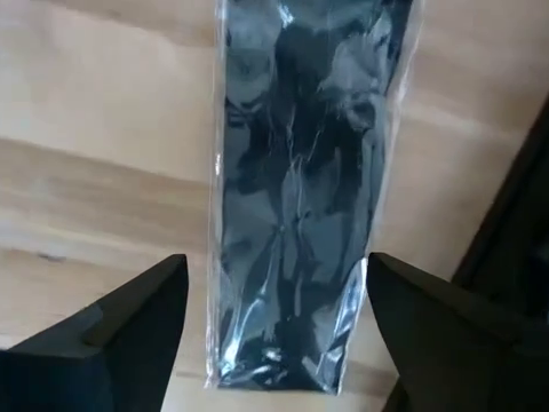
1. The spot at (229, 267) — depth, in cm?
It's roughly 14.6 centimetres from the lens.
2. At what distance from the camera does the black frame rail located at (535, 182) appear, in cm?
13.8 centimetres, roughly.
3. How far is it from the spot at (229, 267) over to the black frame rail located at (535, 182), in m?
Looks like 0.116 metres.
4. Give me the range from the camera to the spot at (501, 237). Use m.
The spot at (501, 237) sits about 0.146 metres away.
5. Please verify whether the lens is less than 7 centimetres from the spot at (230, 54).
no
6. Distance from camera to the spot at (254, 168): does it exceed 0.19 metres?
no
